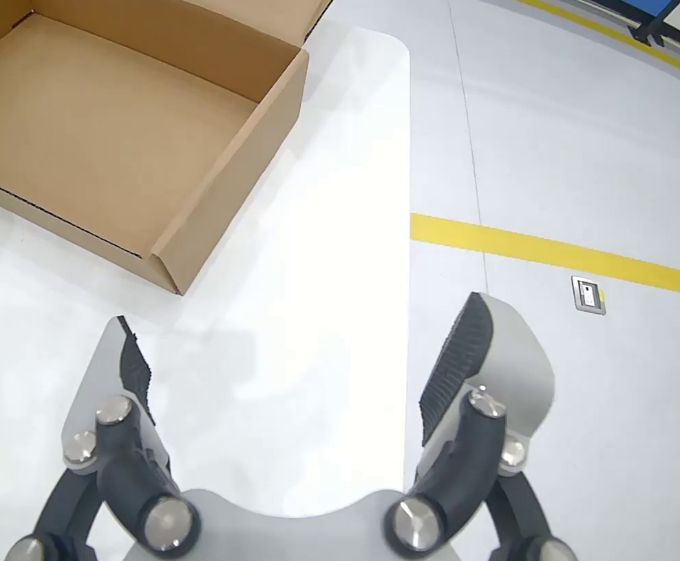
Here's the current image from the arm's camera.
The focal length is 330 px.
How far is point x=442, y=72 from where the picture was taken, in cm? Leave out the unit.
123.8
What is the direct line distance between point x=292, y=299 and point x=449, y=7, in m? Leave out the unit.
1.702
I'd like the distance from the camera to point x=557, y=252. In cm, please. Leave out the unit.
109.9
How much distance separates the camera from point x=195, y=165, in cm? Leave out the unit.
27.4
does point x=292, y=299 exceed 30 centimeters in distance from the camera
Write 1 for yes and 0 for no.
0
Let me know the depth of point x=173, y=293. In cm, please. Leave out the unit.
23.3
